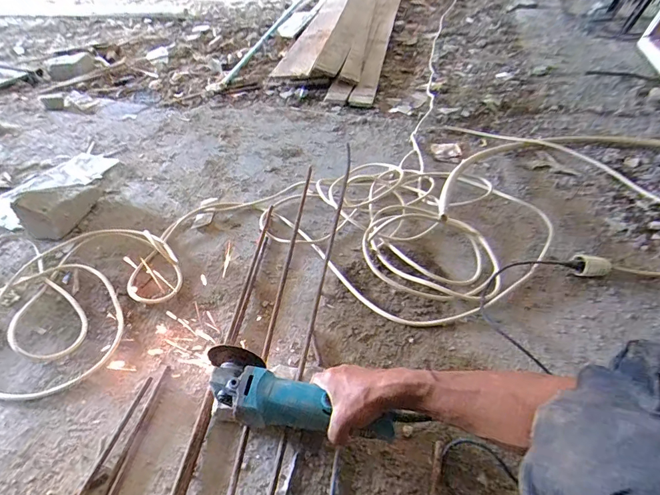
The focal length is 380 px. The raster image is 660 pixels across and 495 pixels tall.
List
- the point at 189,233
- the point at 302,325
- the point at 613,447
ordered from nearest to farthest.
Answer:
the point at 613,447 < the point at 302,325 < the point at 189,233

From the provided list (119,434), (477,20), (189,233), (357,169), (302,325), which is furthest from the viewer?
(477,20)

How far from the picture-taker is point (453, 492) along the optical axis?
551 millimetres

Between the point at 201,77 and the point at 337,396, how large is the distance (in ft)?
6.14

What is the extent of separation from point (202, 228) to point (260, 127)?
62.1 cm

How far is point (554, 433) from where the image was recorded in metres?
0.24

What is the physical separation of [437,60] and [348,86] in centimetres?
62.0

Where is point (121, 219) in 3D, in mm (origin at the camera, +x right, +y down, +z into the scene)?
(-583, -79, 1011)

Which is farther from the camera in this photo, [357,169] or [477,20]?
[477,20]

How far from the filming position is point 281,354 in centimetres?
70.5

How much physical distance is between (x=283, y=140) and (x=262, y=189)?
0.32 metres

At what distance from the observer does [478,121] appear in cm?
142.4

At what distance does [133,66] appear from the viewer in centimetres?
201.1

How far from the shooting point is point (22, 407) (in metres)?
0.61

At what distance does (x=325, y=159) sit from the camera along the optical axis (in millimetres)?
1244

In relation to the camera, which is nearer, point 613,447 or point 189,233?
point 613,447

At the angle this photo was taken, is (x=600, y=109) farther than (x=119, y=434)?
Yes

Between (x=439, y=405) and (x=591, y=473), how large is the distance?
241 millimetres

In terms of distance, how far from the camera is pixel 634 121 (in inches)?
55.22

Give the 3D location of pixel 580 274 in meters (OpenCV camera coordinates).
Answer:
(0.528, 0.058, 0.846)

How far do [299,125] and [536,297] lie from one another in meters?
1.01

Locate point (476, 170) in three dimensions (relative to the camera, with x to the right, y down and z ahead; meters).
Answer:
(0.437, -0.234, 1.184)

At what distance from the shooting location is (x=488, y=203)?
1.04 meters
